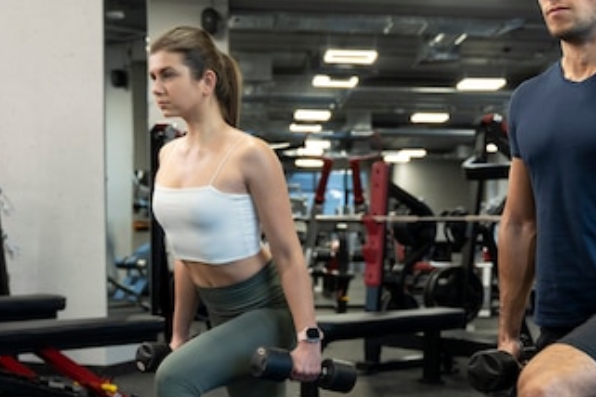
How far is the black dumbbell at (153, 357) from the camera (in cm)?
236.3
